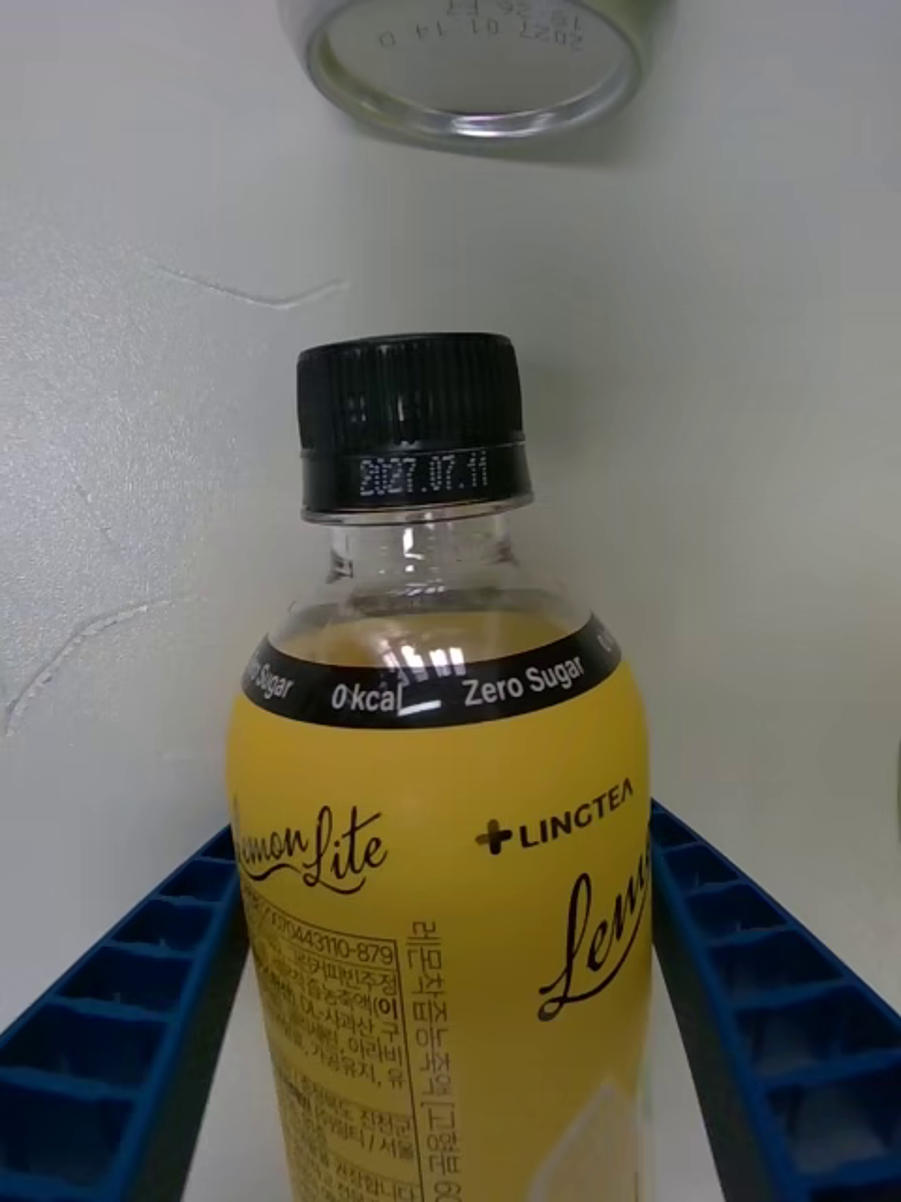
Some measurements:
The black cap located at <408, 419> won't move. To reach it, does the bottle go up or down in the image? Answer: up
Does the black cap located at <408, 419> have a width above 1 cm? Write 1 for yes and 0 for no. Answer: 1
